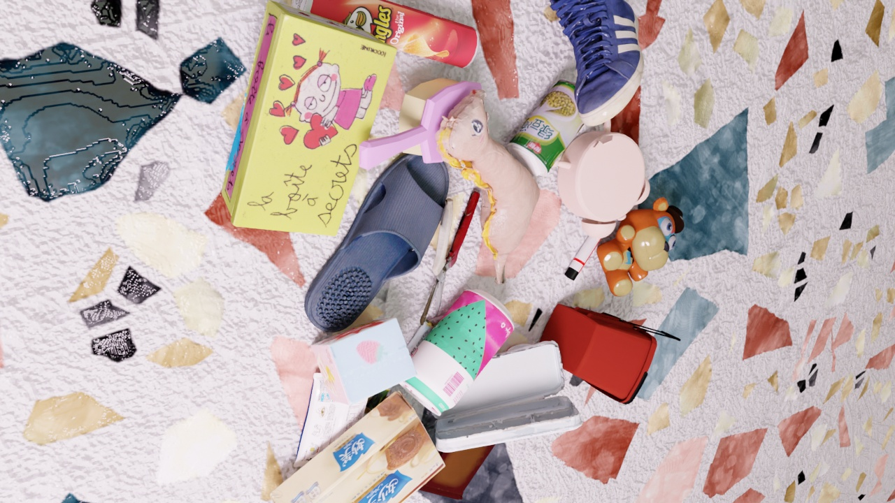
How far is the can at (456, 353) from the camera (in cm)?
87.7
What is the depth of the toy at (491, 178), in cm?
81.2
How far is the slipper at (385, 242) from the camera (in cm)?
79.3
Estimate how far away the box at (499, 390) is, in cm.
90.6
